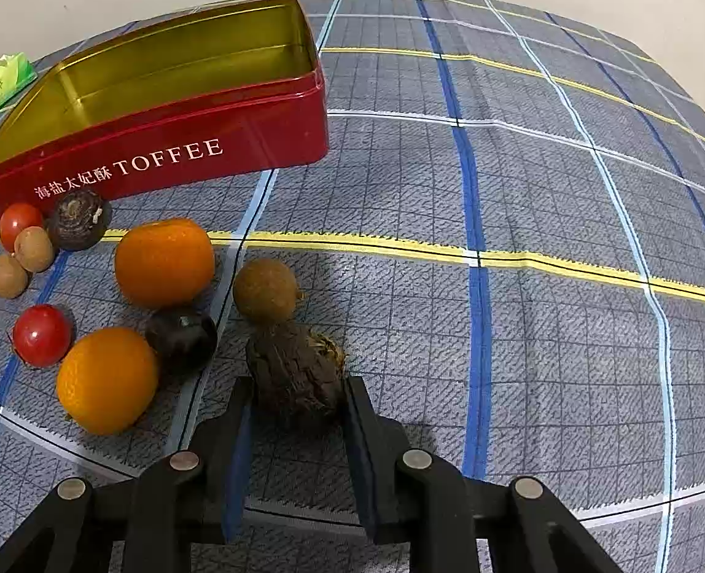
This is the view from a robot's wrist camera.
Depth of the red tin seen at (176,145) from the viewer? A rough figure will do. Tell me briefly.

It's roughly 16 cm from the lens.

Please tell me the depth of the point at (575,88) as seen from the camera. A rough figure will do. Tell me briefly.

The depth is 27 cm.

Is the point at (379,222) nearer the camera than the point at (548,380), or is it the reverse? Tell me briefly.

The point at (548,380) is nearer the lens.

